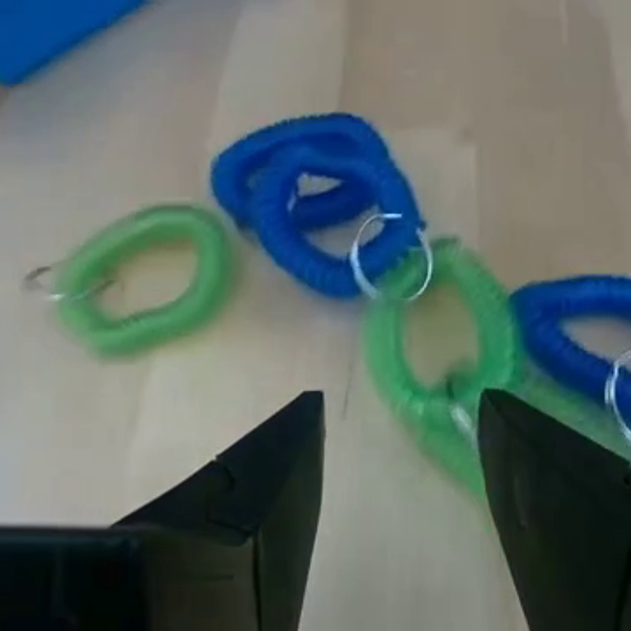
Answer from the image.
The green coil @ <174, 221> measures 56mm across.
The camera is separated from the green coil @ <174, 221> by 181mm.
